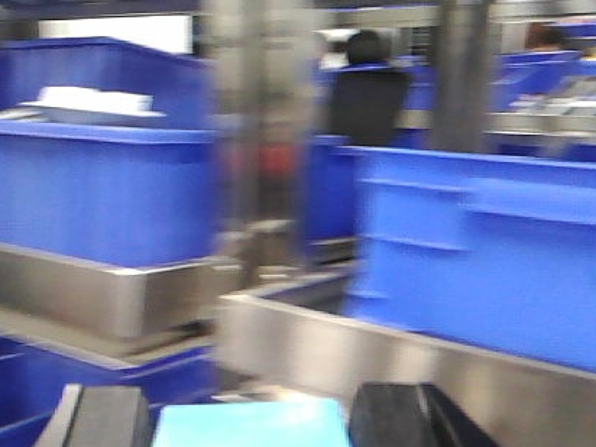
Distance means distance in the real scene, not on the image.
Straight-line distance, pixel column 168, row 165 to pixel column 253, row 342: 22.8 centimeters.
Between pixel column 366, row 304 and pixel column 67, row 210, the lens is nearest to pixel column 366, row 304.
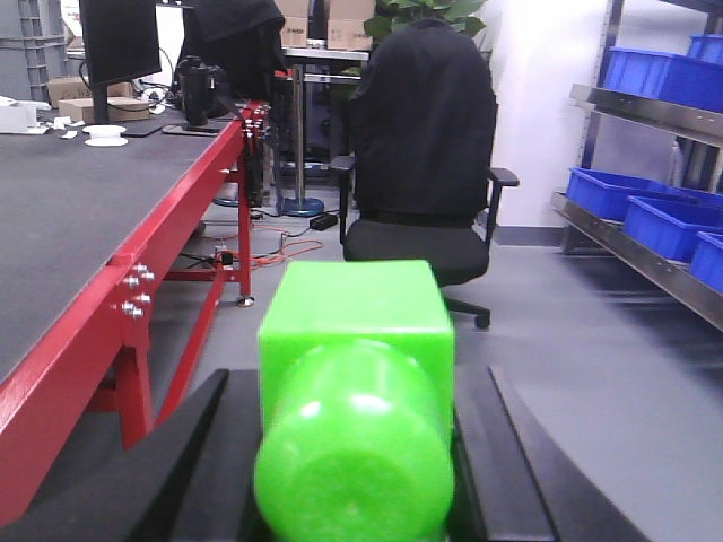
Straight-line distance, pixel column 497, row 285 to pixel column 507, row 72: 109.0 centimeters.
Between pixel column 303, row 219 and pixel column 497, row 285, the lens is nearest to pixel column 497, row 285.
